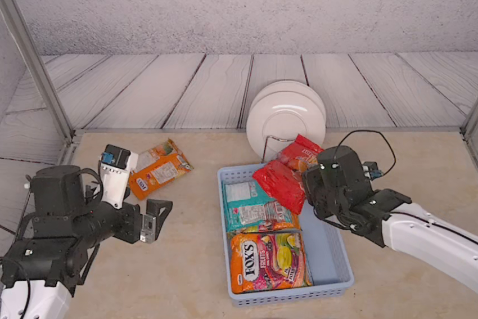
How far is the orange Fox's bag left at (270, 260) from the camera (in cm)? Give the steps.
Endpoints: (267, 231), (272, 289)
True size ≈ 12.4 cm
Size in the image = √((272 - 267)² + (289 - 231)²) = 58 px
Focal length ≈ 420 px
Distance = focal length × true size / size in the image = 420 × 12.4 / 58 = 89.8 cm
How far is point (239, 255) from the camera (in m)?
0.914
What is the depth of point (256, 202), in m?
0.998
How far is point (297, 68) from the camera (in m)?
1.102
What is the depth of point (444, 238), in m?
0.547
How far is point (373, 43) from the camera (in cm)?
105.0
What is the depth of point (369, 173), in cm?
80.9
